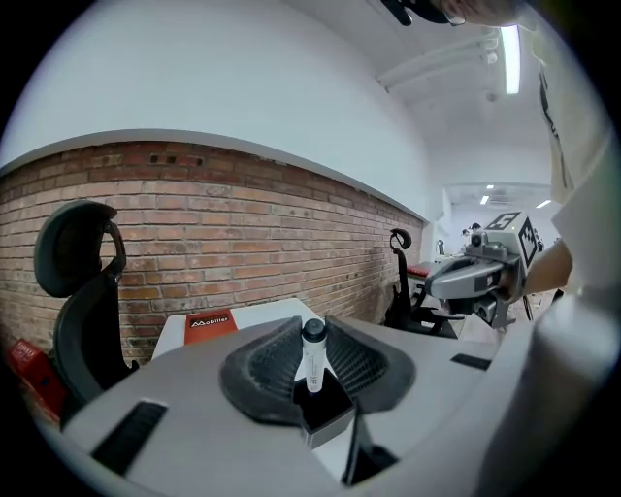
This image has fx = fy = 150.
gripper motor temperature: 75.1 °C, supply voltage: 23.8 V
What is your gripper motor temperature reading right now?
75.1 °C
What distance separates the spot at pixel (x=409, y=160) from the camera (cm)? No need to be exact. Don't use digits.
one hundred thirty-four centimetres
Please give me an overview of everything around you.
You're looking at an indoor workspace with a brick wall that is white above, and black office chairs standing near it. Your dark gripper fingers are around a white pen-like item at a small open box, with a red and white item on a white surface beyond. On the right, another gripper-like device with black and white square markers is visible, and a bright strip light shines overhead.
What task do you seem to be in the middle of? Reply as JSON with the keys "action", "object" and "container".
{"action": "putting in or taking out", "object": "white pen-like item with a dark cap", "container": "small open box, dark inside"}
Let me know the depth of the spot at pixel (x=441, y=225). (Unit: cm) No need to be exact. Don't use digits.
two hundred ninety-six centimetres
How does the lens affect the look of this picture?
It's a wide fisheye view with curved lines and dark corners.
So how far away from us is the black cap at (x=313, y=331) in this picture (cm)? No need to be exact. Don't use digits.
ten centimetres
